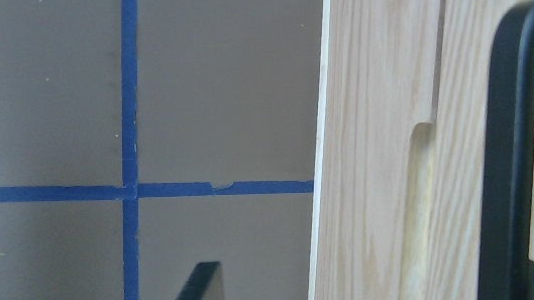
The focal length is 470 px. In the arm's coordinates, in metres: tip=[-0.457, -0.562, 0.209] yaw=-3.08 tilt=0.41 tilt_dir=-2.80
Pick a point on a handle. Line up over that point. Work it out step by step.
Handle: pixel (504, 224)
Going straight down, the gripper lands at: (246, 189)
Error right in the picture ≈ 0.022 m
Error up in the picture ≈ 0.024 m (measured parallel to the ground, though from here the point appears below the landing spot)
Picture right, in the arm's axes = (cos(yaw), sin(yaw)) = (cos(-3.08), sin(-3.08)) = (-0.998, -0.062)
Picture up, in the arm's axes = (-sin(yaw), cos(yaw)) = (0.062, -0.998)
Move = error right * picture right + error up * picture up = 0.022 * (-0.998, -0.062) + 0.024 * (0.062, -0.998) = (-0.020, -0.025) m
Target = tip + move = (-0.457, -0.562) + (-0.020, -0.025) = (-0.477, -0.587) m
Length of the move = sqrt((-0.020)^2 + (-0.025)^2) = 0.032 m
Lined up before the move (within 0.02 m)? 0.032 >= 0.02, so no
